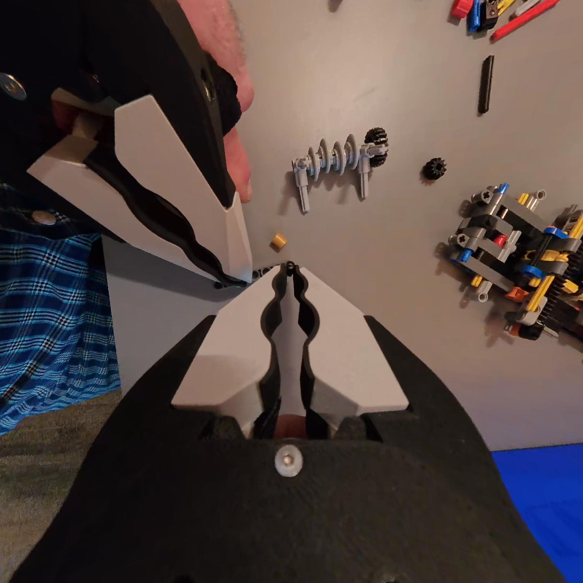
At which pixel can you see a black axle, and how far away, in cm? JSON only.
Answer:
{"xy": [485, 83], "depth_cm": 15.7}

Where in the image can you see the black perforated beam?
(263, 272)

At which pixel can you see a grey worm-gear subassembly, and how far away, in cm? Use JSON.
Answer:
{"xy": [337, 161], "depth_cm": 14.7}

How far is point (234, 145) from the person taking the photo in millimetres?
111

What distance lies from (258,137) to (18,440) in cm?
145.0

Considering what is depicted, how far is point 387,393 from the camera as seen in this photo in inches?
2.63

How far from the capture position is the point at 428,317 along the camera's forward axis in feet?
0.615

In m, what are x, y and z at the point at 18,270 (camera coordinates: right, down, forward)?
(-0.160, -0.012, 0.143)

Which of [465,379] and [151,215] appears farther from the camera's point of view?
[465,379]

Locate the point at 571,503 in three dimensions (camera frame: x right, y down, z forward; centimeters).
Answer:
(18.9, 14.3, 16.5)

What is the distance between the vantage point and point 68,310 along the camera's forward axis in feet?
0.587

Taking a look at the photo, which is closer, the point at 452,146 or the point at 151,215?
the point at 151,215

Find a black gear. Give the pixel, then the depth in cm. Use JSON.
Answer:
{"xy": [434, 168], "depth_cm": 15.9}

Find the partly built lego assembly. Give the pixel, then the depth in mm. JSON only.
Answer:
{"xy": [520, 261], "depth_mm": 174}

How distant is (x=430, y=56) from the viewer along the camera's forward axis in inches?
6.08

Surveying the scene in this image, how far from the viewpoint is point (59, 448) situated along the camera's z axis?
95.9cm

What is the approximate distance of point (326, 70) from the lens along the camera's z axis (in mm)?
150

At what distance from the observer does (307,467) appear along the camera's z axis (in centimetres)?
4.9

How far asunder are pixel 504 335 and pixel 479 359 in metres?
0.028

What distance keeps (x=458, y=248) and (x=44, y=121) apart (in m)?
0.215

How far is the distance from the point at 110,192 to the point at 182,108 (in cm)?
4.7

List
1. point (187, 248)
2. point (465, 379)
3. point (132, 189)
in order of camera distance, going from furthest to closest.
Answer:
point (465, 379) > point (187, 248) > point (132, 189)

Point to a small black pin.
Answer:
(289, 266)
